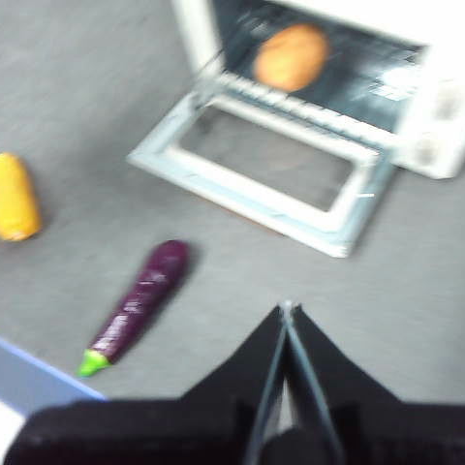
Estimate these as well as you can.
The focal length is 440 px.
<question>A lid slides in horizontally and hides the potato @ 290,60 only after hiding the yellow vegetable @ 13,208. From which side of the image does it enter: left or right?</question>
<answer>Left</answer>
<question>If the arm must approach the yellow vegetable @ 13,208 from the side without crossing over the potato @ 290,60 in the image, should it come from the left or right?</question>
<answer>Left</answer>
